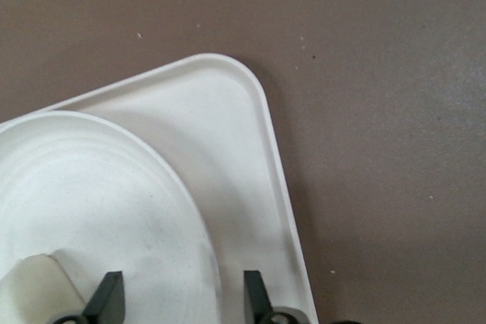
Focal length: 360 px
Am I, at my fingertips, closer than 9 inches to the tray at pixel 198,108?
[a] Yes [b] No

a

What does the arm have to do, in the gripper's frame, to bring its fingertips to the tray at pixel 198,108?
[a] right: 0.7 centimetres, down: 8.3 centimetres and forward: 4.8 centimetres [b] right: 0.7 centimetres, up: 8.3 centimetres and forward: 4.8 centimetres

b

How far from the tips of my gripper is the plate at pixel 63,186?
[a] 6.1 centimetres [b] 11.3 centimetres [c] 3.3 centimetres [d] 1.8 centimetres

b

